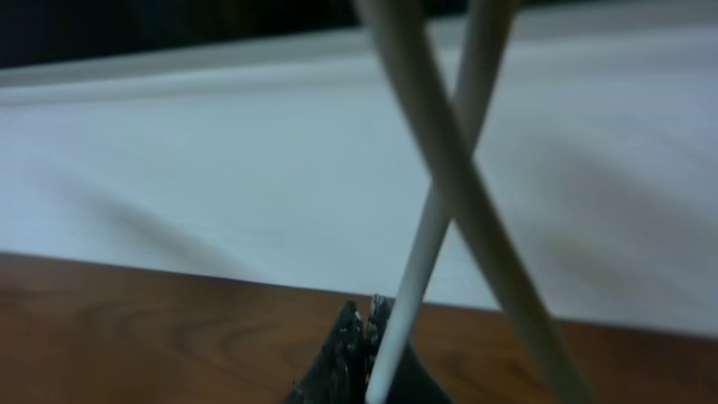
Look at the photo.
Input: How far is the spot at <86, 275> from me, looking through this camera (cm)? Use a full sentence.
Output: The range from the camera to the spot at <86, 275> is 70.5 cm.
Input: In this photo, does the spot at <645, 162> lie less than 69 cm from the point the shot was taken from?
Output: yes
Input: which of the spot at <445, 324> and the spot at <594, 233> does the camera see from farther away
Use a full sentence.
Output: Given the spot at <445, 324> and the spot at <594, 233>, the farther one from the lens is the spot at <445, 324>.
Input: what depth is the spot at <343, 148> at
(Unit: cm) Use a full sentence.
Output: The spot at <343, 148> appears at a camera distance of 35.1 cm.
